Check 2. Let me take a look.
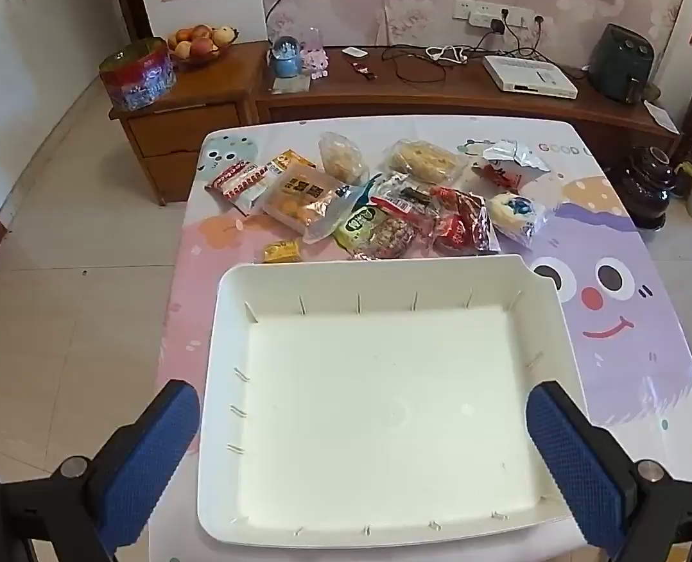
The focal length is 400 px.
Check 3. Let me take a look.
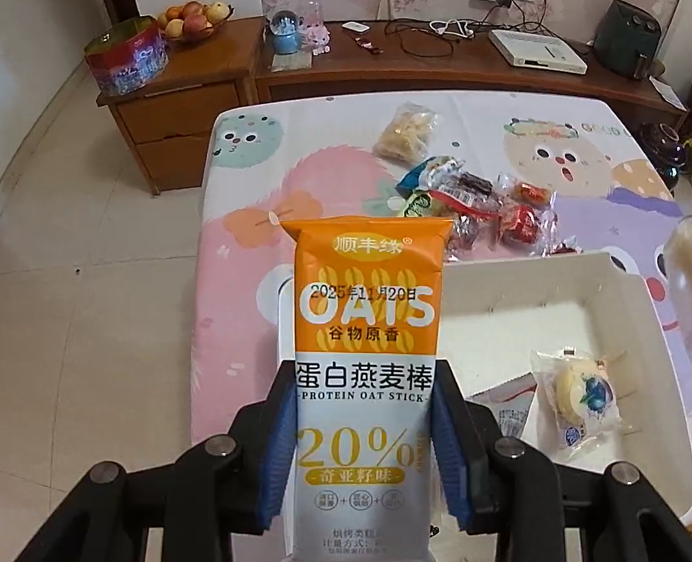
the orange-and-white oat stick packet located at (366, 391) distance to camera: 4.1 inches
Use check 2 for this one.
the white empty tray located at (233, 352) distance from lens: 14.2 inches
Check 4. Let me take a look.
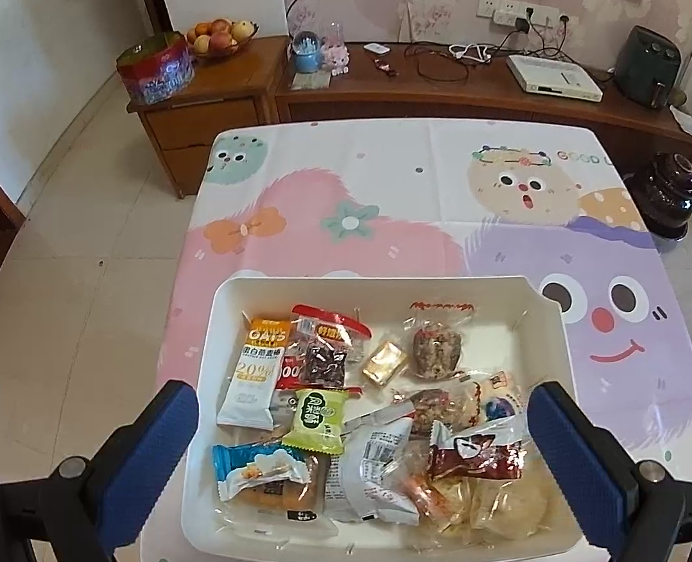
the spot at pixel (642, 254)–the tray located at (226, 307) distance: 20.9 inches
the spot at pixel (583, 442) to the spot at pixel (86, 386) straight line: 54.5 inches
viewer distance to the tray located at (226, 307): 14.3 inches
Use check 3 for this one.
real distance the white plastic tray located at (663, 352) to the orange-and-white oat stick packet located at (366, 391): 11.7 inches
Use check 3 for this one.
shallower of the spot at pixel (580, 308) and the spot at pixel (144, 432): the spot at pixel (580, 308)
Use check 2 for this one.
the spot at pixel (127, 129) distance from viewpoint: 44.0 inches
